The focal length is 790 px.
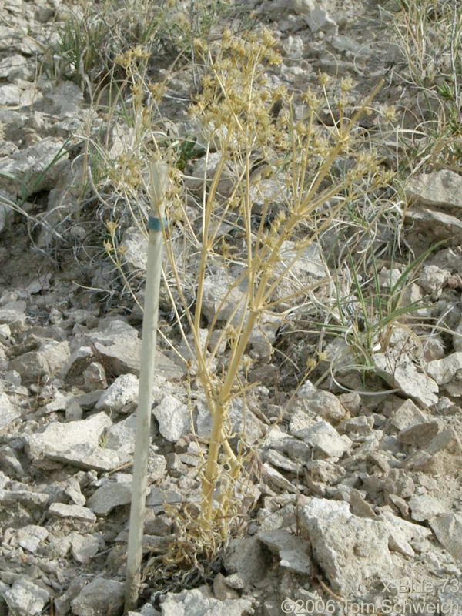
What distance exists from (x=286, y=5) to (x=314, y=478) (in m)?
3.21

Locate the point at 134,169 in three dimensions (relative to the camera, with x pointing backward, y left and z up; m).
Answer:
(-1.98, 0.24, 0.35)

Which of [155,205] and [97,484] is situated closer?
[155,205]

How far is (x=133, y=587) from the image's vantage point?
6.48 ft

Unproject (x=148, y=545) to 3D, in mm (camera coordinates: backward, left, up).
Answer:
(-2111, 223, -639)

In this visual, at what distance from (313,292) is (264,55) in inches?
51.4

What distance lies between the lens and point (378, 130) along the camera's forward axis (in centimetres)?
371

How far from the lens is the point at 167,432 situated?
2.51 meters

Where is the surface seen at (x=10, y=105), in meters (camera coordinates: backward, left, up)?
(-4.14, 1.16, 1.06)

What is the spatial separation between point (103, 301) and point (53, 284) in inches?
11.7

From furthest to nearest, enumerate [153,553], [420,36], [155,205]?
[420,36], [153,553], [155,205]

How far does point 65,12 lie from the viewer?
177 inches

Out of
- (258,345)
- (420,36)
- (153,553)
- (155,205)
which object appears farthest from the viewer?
(420,36)

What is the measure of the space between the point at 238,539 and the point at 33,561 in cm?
56

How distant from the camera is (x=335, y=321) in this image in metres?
2.93

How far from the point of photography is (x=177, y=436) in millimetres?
2512

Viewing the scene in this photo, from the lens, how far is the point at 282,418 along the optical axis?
2633 millimetres

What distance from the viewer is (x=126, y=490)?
90.3 inches

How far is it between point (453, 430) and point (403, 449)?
0.18 m

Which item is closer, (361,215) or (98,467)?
(98,467)

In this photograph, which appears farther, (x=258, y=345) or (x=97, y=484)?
(x=258, y=345)

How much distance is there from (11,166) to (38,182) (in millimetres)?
200

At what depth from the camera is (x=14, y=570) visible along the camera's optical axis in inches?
83.1
